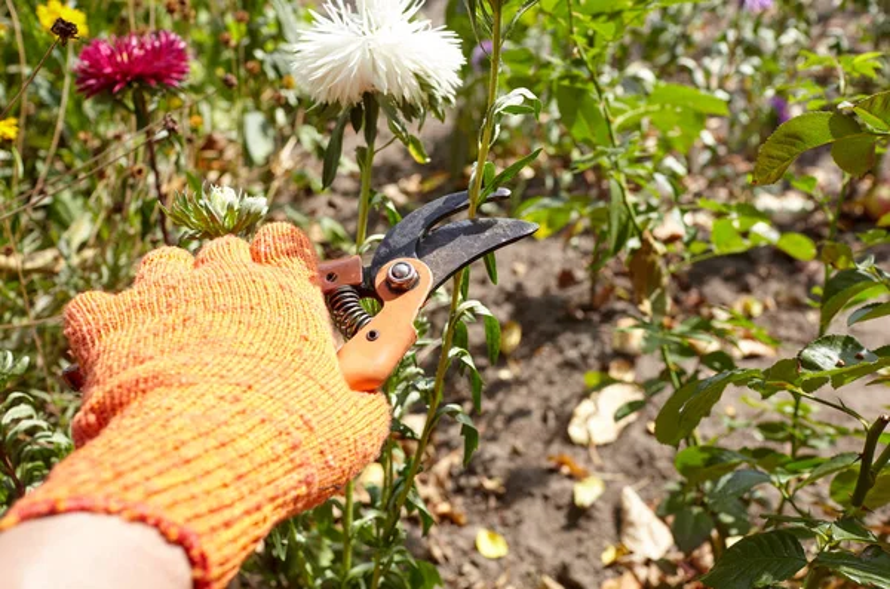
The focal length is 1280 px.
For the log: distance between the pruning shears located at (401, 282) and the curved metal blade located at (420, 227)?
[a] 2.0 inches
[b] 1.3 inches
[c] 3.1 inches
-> b
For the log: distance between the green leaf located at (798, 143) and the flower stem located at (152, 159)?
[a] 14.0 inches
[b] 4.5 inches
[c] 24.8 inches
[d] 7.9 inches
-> a
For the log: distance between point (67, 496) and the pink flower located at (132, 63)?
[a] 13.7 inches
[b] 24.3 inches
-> a
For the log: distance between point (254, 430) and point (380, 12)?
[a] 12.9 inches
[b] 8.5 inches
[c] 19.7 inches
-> b
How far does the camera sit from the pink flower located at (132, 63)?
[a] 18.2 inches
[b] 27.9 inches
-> b
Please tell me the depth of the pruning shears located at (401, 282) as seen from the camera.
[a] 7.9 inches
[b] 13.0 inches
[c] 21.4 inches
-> c
